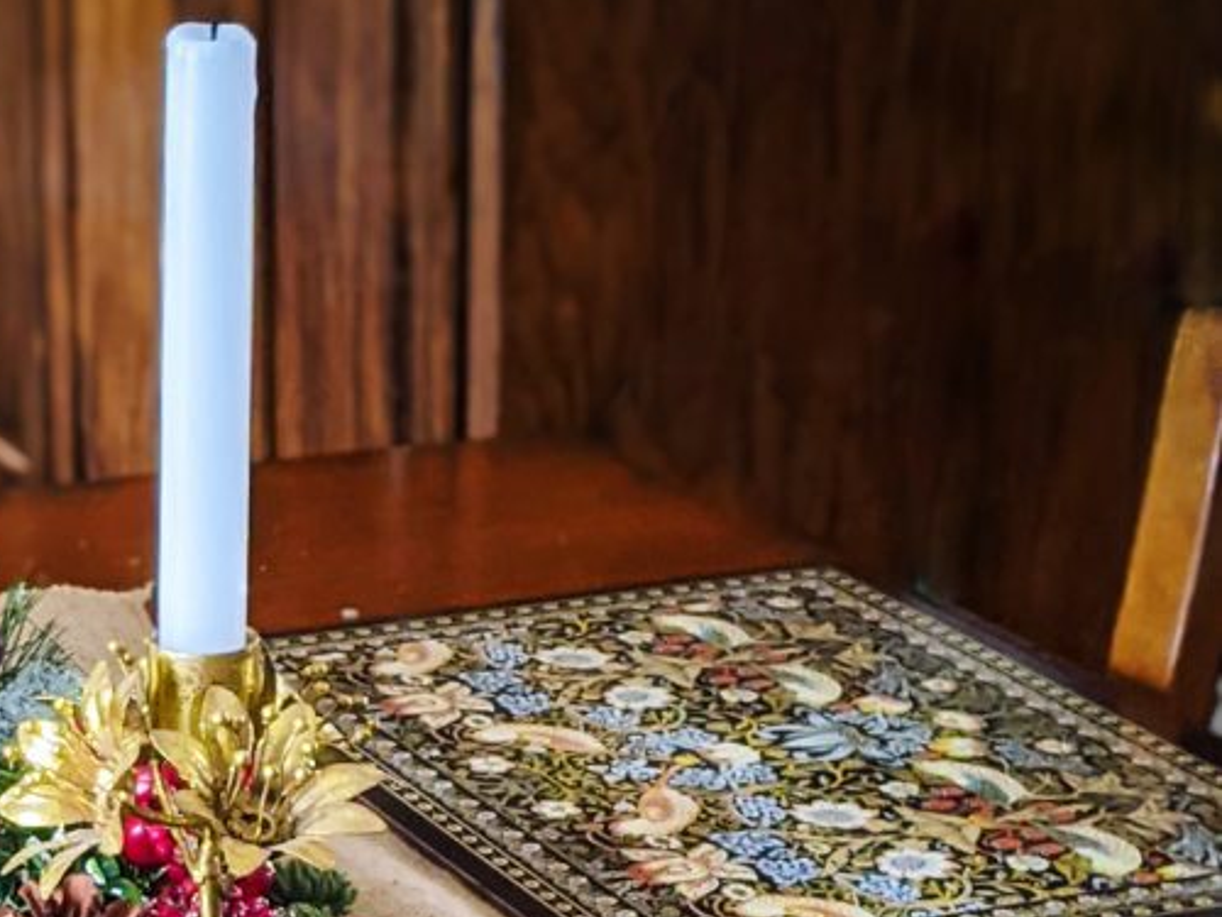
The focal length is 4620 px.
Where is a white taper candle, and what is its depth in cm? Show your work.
Position in the image: (204, 336)
Endpoints: (199, 654), (213, 28)
Span in pixels = √((213 - 199)² + (654 - 28)²) = 626 px
Physical span ≈ 17.1 cm
Depth = focal length · physical span / span in pixels = 4620 · 17.1 / 626 = 126.2 cm
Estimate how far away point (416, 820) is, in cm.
176.5
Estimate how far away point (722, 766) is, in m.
1.819
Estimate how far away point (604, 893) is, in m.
1.690
